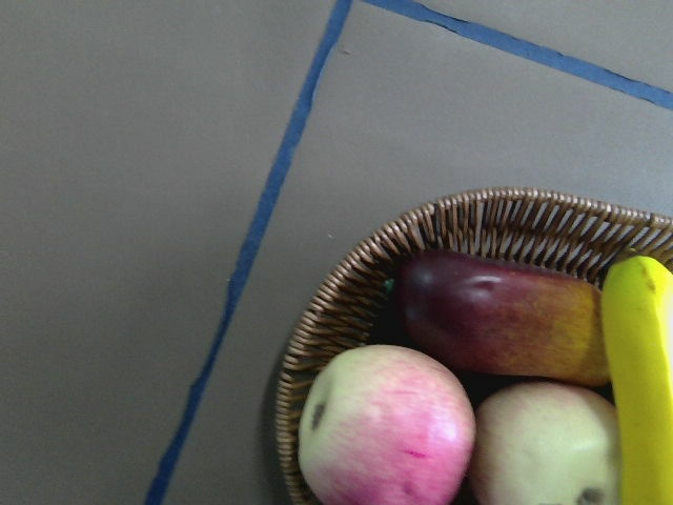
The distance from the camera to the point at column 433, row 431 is 20.4 centimeters.
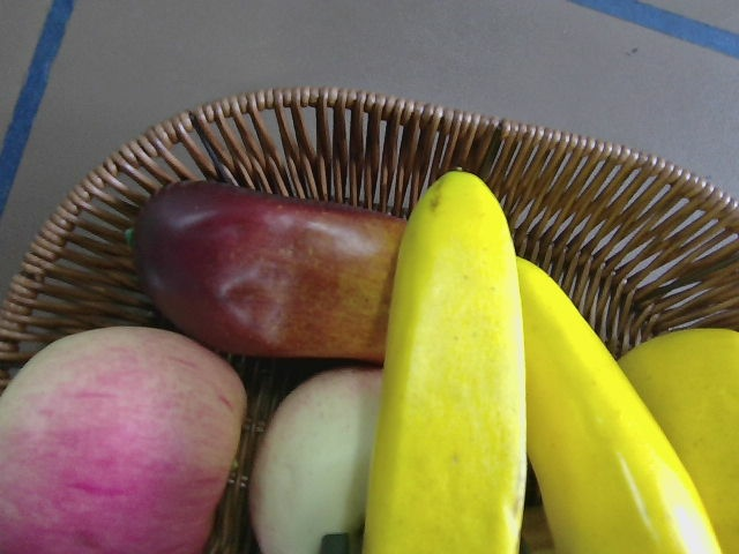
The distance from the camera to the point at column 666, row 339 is 18.8 centimeters.
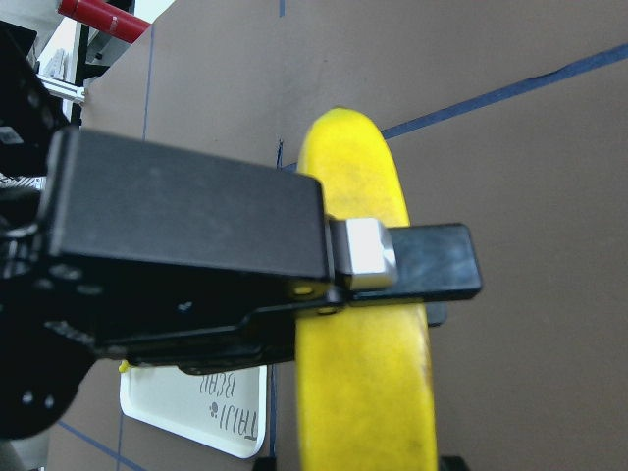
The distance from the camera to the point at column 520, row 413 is 30.4 centimeters.
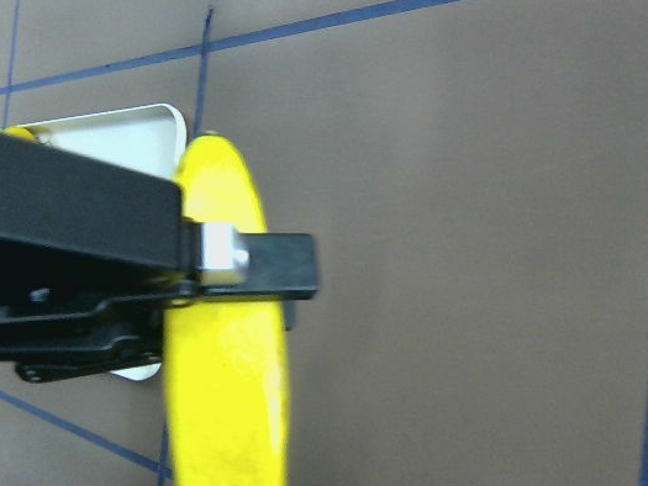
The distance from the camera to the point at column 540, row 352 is 33.5 centimeters.
